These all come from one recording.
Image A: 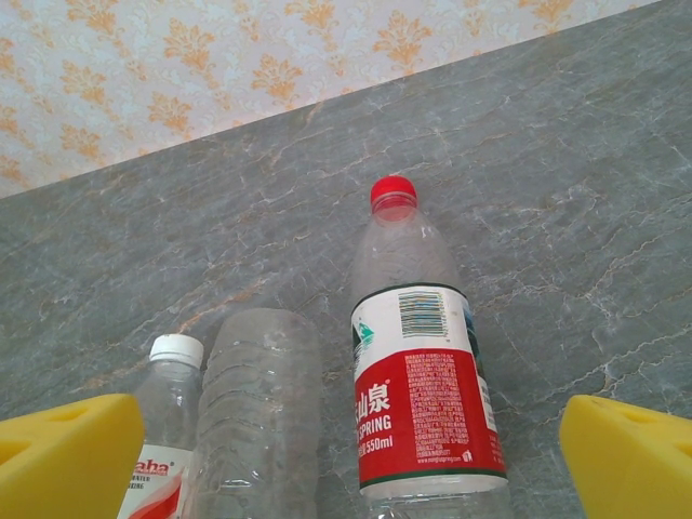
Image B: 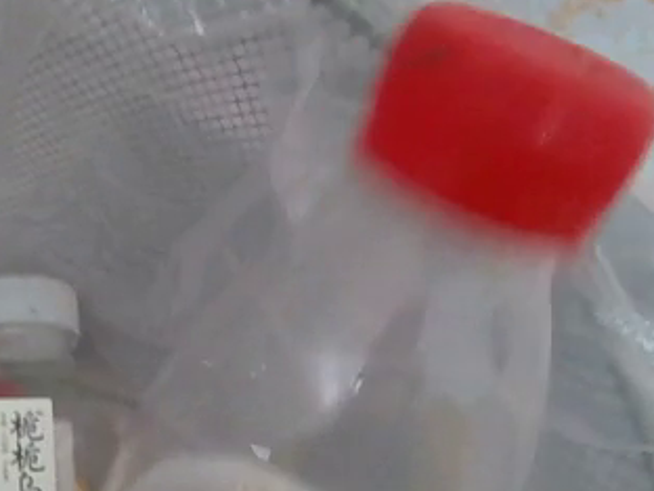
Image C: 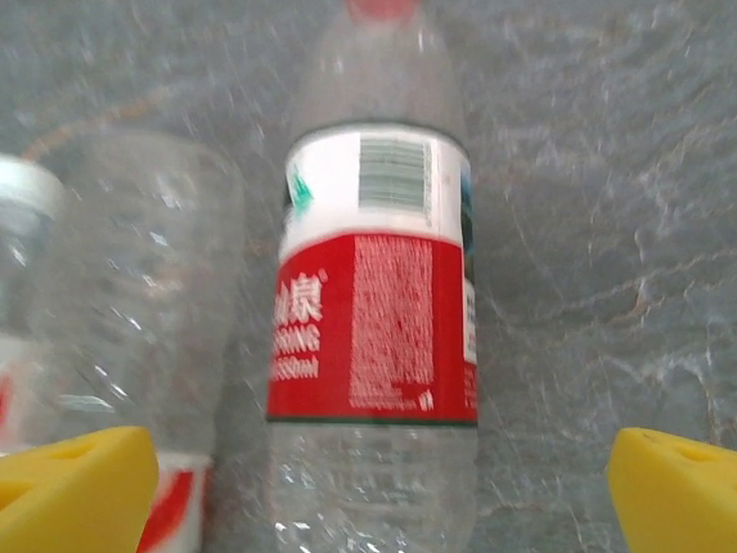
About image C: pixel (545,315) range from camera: 18.7 centimetres.
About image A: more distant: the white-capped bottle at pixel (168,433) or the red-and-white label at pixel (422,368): The white-capped bottle.
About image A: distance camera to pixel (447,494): 16.4 centimetres.
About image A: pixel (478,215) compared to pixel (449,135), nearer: Pixel (478,215).
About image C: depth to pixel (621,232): 19.1 centimetres.
